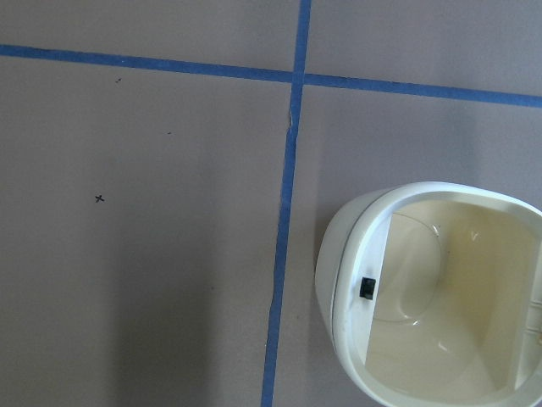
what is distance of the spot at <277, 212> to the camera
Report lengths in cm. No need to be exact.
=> ~35 centimetres
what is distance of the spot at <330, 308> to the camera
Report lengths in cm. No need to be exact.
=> ~23 centimetres
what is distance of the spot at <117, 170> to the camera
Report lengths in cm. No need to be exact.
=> ~35 centimetres
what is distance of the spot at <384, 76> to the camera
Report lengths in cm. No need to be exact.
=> ~35 centimetres
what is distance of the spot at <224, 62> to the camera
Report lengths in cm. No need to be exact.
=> ~35 centimetres
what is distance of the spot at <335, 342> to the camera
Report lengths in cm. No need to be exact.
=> ~22 centimetres
